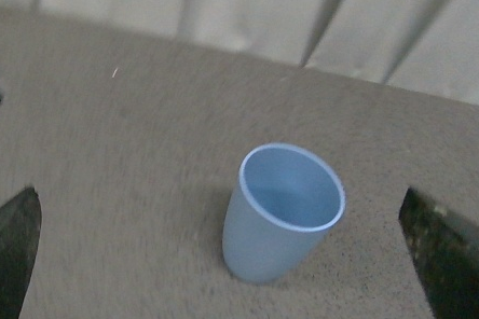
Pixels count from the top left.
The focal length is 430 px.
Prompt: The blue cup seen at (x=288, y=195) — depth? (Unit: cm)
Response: Looks like 36.3 cm.

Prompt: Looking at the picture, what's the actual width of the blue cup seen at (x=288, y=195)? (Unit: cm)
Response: 7.0 cm, roughly.

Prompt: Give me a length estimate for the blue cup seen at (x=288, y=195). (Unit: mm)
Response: Roughly 115 mm.

